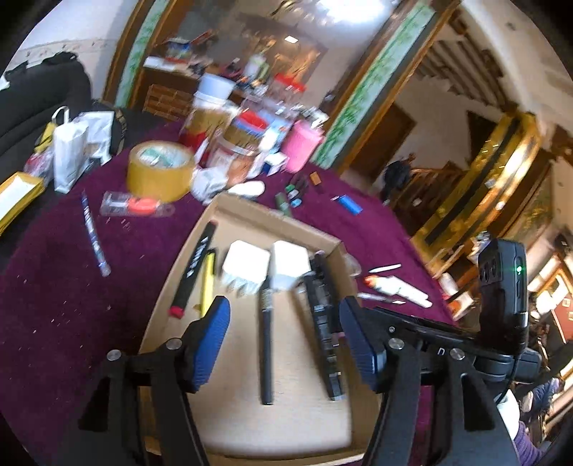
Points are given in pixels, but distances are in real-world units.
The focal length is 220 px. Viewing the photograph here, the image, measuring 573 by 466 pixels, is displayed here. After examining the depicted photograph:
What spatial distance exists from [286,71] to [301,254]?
132.3cm

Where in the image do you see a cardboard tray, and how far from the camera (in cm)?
(251, 427), 13.2 cm

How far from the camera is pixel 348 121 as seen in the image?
1299 millimetres

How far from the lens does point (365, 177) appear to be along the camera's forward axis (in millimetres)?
5005

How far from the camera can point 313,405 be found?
0.549 feet

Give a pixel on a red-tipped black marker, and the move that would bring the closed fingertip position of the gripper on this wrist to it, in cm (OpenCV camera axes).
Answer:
(195, 265), offset (-9.4, -0.9, 8.8)

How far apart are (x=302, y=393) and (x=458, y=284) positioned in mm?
3128

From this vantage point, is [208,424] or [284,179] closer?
[208,424]

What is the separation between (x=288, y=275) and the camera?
0.254 meters

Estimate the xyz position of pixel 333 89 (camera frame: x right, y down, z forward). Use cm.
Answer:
(31.6, -98.2, 115.4)

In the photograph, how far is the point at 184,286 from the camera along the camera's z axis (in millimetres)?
195

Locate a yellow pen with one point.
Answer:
(208,280)

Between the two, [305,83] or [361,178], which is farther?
[361,178]

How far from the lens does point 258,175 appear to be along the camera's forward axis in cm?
48.1

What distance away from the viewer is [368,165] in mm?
4822

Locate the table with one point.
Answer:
[71,294]

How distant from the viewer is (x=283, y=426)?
14.2 centimetres

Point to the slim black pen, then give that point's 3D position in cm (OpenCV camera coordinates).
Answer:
(266,344), at (-1.8, 9.7, 19.2)

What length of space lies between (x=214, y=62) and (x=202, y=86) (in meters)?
1.078

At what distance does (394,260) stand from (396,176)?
117.52 inches

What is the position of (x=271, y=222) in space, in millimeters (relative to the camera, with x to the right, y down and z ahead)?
(-20, -28, 323)

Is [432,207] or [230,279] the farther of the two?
[432,207]
